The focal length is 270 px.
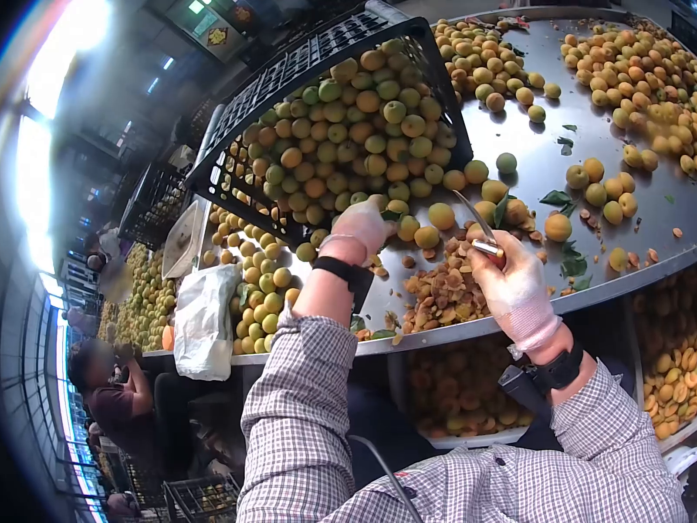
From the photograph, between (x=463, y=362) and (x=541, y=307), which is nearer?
(x=541, y=307)

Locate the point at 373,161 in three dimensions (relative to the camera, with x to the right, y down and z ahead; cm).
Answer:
(4.5, -19.8, 50.2)

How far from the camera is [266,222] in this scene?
1.941 ft

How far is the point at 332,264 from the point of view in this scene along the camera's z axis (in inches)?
13.41

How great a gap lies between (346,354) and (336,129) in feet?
1.417

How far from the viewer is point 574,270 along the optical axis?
0.322 metres

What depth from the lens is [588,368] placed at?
7.14 inches

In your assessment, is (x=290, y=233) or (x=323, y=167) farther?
(x=290, y=233)

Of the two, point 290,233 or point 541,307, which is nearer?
point 541,307

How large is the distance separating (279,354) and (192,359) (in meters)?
0.470

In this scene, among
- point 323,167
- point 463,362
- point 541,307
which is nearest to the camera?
point 541,307

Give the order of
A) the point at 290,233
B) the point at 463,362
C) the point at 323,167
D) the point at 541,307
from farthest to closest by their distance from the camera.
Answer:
the point at 290,233, the point at 323,167, the point at 463,362, the point at 541,307

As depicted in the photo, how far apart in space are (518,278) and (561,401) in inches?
6.21

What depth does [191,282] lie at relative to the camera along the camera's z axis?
26.93 inches

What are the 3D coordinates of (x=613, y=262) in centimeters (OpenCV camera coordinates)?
(43.6, -0.4, 28.2)

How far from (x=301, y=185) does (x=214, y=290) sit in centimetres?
36.1

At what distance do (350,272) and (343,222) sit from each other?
0.086 m

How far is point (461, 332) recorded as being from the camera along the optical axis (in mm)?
359

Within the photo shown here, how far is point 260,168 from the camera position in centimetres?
59.0

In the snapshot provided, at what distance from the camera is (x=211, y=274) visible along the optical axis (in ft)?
2.269

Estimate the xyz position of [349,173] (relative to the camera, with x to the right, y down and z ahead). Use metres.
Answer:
(-0.001, -0.189, 0.556)

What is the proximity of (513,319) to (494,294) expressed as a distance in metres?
0.033

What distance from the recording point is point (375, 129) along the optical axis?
0.510 m
